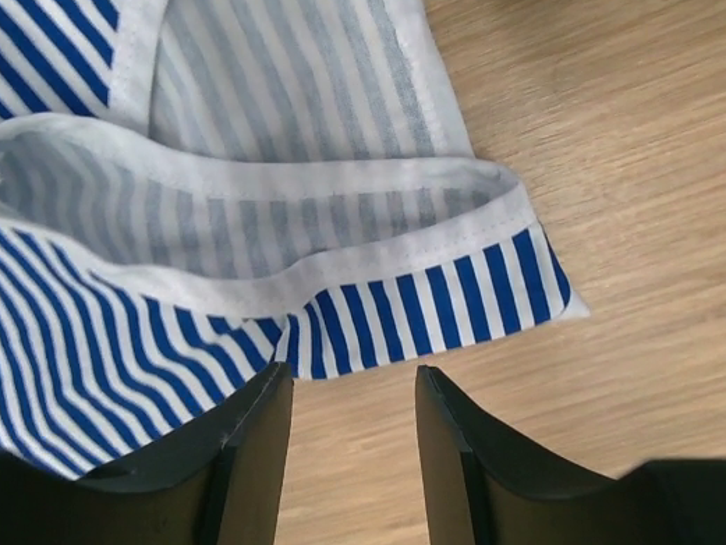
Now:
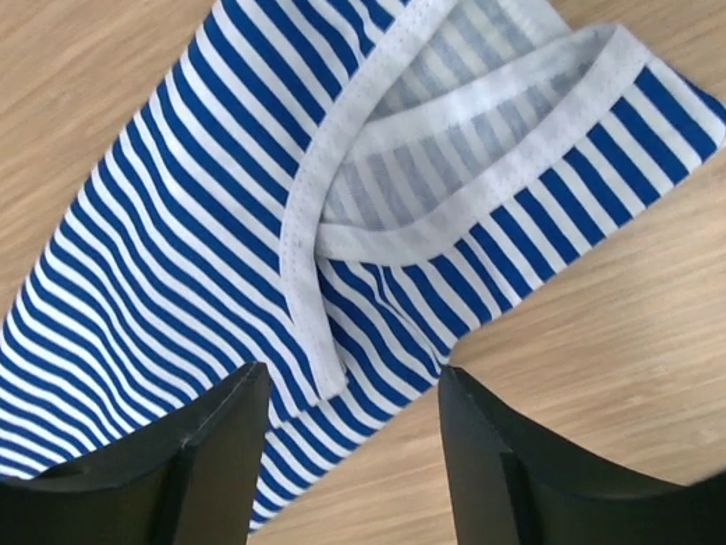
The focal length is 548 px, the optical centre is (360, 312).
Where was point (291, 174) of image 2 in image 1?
moved
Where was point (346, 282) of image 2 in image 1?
moved
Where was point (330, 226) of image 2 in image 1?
moved
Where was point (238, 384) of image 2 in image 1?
on the gripper
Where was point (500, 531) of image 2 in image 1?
on the gripper
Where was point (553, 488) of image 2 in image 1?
on the gripper
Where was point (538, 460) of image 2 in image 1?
on the gripper
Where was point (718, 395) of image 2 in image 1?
hidden
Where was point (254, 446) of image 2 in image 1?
on the gripper
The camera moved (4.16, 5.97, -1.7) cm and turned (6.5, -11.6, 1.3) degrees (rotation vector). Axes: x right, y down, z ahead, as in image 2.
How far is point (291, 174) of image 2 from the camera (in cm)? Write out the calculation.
In image 1: it moved, so can't triangulate
Depth ≈ 18.7 cm
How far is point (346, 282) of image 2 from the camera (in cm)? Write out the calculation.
In image 1: it moved, so can't triangulate
Depth ≈ 19.6 cm
